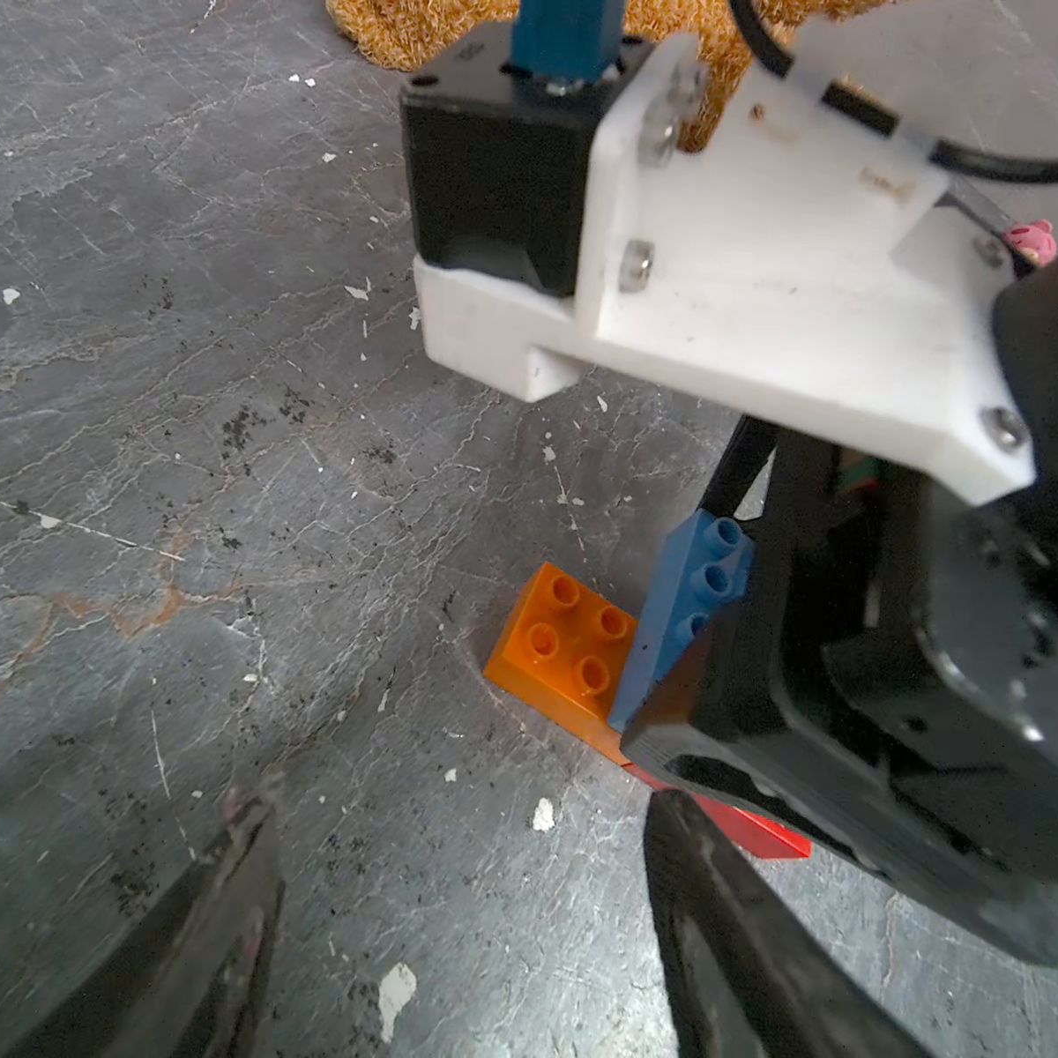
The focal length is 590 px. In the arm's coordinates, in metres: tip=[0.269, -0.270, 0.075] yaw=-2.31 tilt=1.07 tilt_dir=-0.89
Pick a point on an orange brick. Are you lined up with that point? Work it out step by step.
Orange brick: pixel (569, 643)
Spot straight below the gripper: (402, 866)
Gap right in the picture ≈ 0.041 m
Gap up in the picture ≈ 0.050 m
Picture right, in the arm's axes = (cos(yaw), sin(yaw)) = (cos(-2.31), sin(-2.31)) = (-0.674, -0.739)
Picture up, in the arm's axes = (-sin(yaw), cos(yaw)) = (0.739, -0.674)
Move = gap right × picture right + gap up × picture up = 0.041 × (-0.674, -0.739) + 0.050 × (0.739, -0.674) = (0.009, -0.064) m
New position = tip + move = (0.269, -0.270) + (0.009, -0.064) = (0.278, -0.334) m
Length of the move = √(0.009² + (-0.064)²) = 0.065 m
Lined up (within 0.02 m)? 0.065 ≥ 0.02, so no
